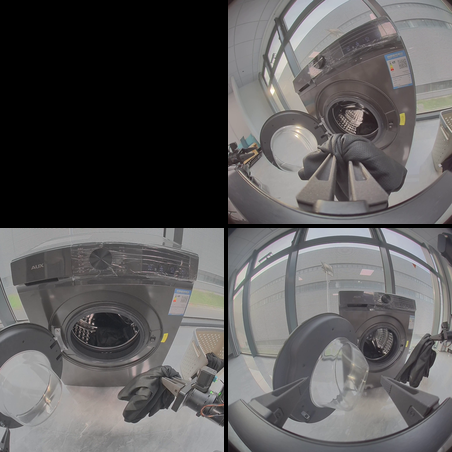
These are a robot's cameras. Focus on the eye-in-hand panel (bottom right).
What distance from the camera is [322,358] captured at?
0.204 meters

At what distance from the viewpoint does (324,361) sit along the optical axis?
8.26 inches

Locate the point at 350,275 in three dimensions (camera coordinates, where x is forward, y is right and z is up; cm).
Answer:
(90.2, 14.7, 94.8)

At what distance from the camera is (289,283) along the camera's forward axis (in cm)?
81.8

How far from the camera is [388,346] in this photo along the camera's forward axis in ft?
1.985

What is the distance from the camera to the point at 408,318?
42.4 centimetres

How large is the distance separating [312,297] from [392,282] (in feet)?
3.909

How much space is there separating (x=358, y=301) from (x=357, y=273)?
91.8 centimetres

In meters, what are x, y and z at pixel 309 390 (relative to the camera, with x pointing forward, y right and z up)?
(0.175, -0.084, -0.139)

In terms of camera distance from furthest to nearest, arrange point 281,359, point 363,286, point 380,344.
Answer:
point 363,286 → point 380,344 → point 281,359

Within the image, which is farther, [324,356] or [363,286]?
[363,286]

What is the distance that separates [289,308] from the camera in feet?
3.026

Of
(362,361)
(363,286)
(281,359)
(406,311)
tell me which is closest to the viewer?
(281,359)

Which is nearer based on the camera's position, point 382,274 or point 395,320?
point 395,320

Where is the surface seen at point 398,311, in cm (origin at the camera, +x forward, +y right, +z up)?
(41.2, 39.6, 19.5)

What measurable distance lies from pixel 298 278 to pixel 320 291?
46.4 centimetres

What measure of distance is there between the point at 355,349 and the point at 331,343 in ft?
0.419

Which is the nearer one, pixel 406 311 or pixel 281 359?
pixel 281 359

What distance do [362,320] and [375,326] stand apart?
0.327ft

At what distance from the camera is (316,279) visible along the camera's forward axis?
0.927m

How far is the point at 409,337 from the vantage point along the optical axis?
0.470 metres

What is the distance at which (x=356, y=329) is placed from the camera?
1.539 ft

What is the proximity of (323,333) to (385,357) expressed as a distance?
2.027 feet
